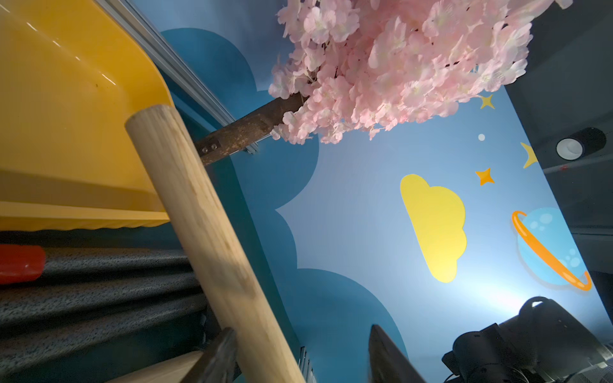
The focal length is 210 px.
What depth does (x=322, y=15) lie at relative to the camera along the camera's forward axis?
0.266 meters

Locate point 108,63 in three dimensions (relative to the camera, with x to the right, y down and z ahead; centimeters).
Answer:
(-25.2, -17.6, 27.8)

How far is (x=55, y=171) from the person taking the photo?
0.201 meters

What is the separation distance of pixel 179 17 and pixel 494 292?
997mm

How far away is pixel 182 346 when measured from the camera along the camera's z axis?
10.66 inches

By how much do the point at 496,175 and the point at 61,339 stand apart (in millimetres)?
957

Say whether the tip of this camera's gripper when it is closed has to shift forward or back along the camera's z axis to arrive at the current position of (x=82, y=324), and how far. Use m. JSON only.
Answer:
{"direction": "forward", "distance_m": 0.072}

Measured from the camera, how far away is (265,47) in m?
0.460

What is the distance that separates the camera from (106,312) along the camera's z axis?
0.637 ft

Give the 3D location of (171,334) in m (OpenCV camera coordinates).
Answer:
(-0.160, 0.143, 0.261)

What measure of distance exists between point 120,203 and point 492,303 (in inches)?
36.86

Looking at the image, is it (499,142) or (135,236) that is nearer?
(135,236)

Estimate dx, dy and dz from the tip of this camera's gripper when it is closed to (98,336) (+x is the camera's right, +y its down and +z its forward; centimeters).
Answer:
(-16.5, 4.5, 7.6)

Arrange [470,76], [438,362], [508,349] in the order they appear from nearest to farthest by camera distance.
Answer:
[508,349] < [470,76] < [438,362]

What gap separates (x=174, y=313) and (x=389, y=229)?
2.070ft

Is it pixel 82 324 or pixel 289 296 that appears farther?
pixel 289 296

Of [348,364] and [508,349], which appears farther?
[348,364]

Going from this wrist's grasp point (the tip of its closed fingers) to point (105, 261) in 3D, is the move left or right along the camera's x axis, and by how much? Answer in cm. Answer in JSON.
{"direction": "left", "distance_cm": 18.3}

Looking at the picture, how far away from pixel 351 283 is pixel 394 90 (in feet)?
1.845

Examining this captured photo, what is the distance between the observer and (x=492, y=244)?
0.664 m

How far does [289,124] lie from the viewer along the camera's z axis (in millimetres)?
403

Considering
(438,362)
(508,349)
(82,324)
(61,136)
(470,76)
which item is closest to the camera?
(82,324)

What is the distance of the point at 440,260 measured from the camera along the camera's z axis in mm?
681

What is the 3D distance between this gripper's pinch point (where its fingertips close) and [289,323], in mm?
703

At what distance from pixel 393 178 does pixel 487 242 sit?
33.6 centimetres

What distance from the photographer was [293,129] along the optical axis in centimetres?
41.2

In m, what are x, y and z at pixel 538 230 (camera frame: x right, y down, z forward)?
(0.717, 0.060, 0.650)
